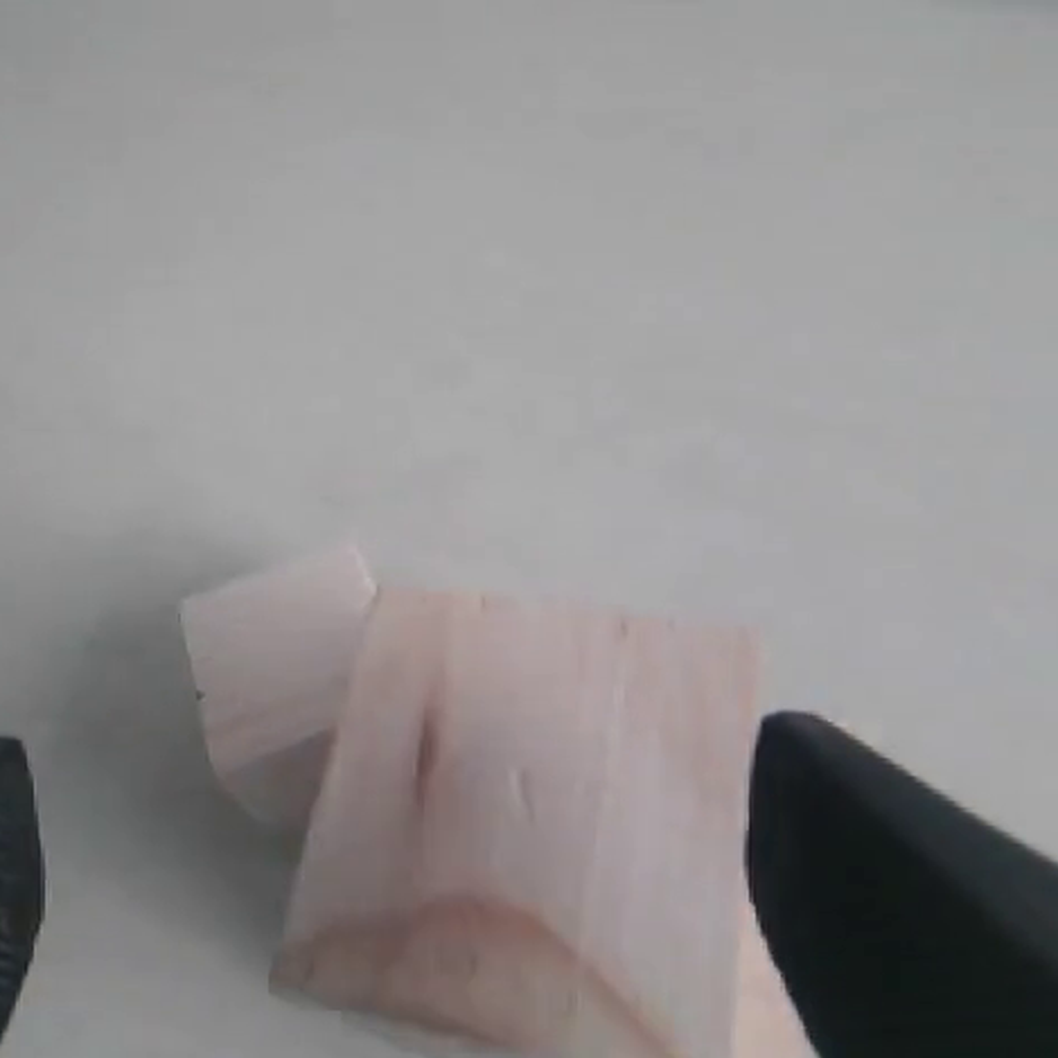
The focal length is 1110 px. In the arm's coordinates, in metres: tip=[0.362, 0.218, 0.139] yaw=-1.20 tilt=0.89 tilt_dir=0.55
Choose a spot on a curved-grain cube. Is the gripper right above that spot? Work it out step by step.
Curved-grain cube: at (526, 815)
Going straight down, the gripper lands at: (432, 870)
Offset right in the picture ≈ 0.013 m
Offset up in the picture ≈ 0.007 m
Picture right, in the arm's axes = (cos(yaw), sin(yaw)) = (cos(-1.20), sin(-1.20)) = (0.362, -0.932)
Picture up, in the arm's axes = (-sin(yaw), cos(yaw)) = (0.932, 0.362)
Move = offset right × picture right + offset up × picture up = 0.013 × (0.362, -0.932) + 0.007 × (0.932, 0.362) = (0.011, -0.010) m
New position = tip + move = (0.362, 0.218) + (0.011, -0.010) = (0.373, 0.208) m
Length of the move = √(0.011² + (-0.010)²) = 0.015 m
Lined up (within 0.02 m)? 0.015 < 0.02, so yes
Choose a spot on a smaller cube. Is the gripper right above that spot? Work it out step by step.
Smaller cube: at (269, 666)
Going straight down, the gripper lands at: (432, 870)
Offset right in the picture ≈ -0.052 m
Offset up in the picture ≈ 0.066 m
Picture right, in the arm's axes = (cos(yaw), sin(yaw)) = (cos(-1.20), sin(-1.20)) = (0.362, -0.932)
Picture up, in the arm's axes = (-sin(yaw), cos(yaw)) = (0.932, 0.362)
Move = offset right × picture right + offset up × picture up = -0.052 × (0.362, -0.932) + 0.066 × (0.932, 0.362) = (0.043, 0.072) m
New position = tip + move = (0.362, 0.218) + (0.043, 0.072) = (0.405, 0.290) m
Length of the move = √(0.043² + 0.072²) = 0.084 m
Lined up (within 0.02 m)? 0.084 ≥ 0.02, so no
